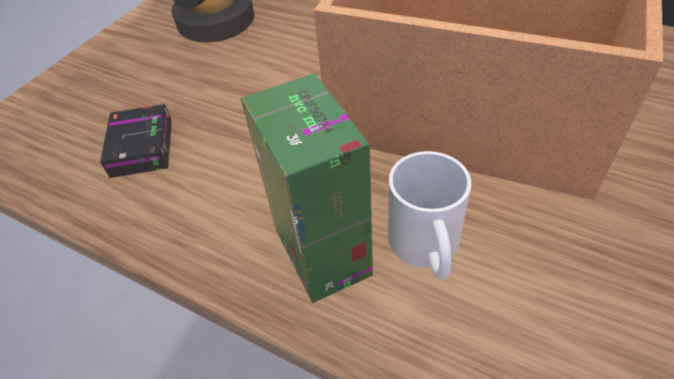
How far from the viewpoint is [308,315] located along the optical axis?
0.455 m

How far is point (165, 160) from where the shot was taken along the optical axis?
58.2 cm

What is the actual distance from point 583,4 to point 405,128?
24.8cm

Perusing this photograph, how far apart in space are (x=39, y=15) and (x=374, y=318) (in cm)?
259.5

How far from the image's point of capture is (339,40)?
492 mm

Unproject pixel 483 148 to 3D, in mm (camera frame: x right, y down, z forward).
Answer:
(154, -43, 524)

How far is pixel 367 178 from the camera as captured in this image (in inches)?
14.59

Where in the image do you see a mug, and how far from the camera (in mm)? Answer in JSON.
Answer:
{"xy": [420, 225], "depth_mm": 431}

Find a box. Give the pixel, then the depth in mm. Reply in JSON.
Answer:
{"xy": [314, 182], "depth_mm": 347}

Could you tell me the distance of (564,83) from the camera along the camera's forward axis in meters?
0.435

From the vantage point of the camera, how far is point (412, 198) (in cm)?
50.5

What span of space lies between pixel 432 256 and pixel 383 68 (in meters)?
0.191

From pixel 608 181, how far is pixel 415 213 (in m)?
0.252

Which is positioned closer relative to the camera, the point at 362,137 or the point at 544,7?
the point at 362,137

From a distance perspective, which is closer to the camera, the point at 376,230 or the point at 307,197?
the point at 307,197

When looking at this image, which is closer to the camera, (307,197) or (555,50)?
(307,197)

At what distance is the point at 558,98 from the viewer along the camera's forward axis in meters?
0.448

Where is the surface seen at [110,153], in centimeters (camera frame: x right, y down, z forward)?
(-26.1, -4.1, 57.3)

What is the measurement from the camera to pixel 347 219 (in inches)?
15.56
